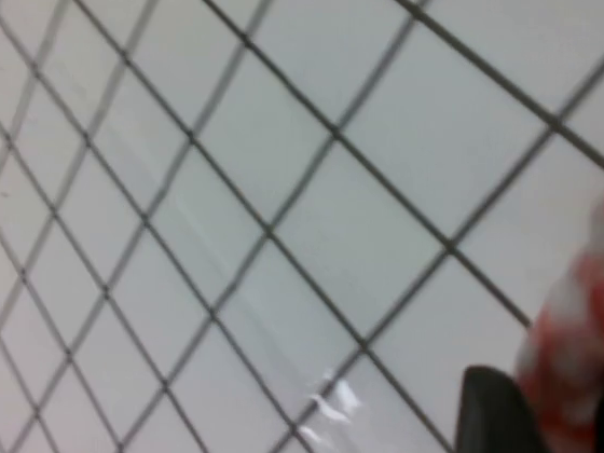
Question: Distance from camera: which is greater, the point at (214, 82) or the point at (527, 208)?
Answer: The point at (214, 82).

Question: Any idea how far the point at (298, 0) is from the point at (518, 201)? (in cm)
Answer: Around 7.8 centimeters.

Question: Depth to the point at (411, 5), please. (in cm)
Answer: Around 15.7 centimeters.

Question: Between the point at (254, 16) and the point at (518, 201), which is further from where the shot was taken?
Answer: The point at (254, 16).

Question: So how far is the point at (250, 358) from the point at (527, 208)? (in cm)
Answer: Around 9.2 centimeters.

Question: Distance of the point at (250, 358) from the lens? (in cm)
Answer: Around 19.3 centimeters.

